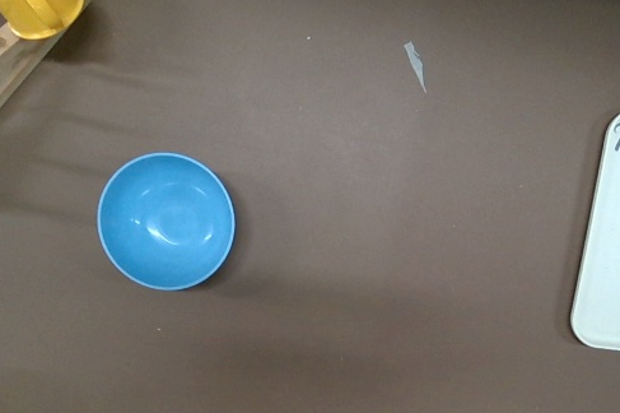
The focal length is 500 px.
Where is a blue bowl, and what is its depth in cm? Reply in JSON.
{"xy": [166, 221], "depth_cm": 52.5}
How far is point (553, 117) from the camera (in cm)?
52.7
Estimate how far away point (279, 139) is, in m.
0.527
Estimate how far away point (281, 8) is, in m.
0.510
